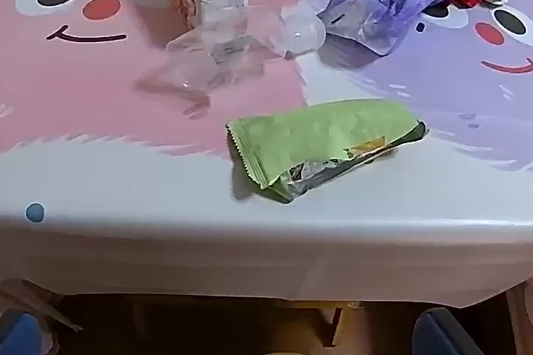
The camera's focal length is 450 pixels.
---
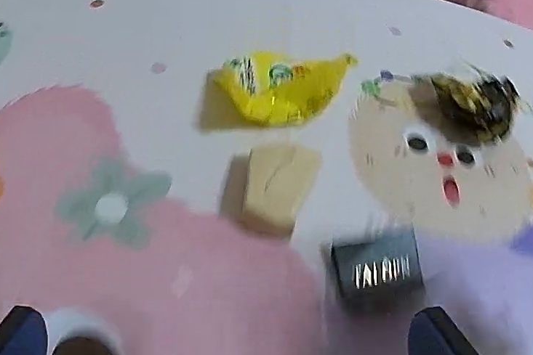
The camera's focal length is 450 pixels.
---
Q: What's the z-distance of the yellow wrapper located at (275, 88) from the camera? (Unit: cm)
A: 32 centimetres
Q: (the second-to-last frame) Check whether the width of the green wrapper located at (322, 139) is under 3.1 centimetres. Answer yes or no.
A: no
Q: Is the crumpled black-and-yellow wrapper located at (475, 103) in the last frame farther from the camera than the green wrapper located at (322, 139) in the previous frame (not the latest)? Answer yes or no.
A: yes
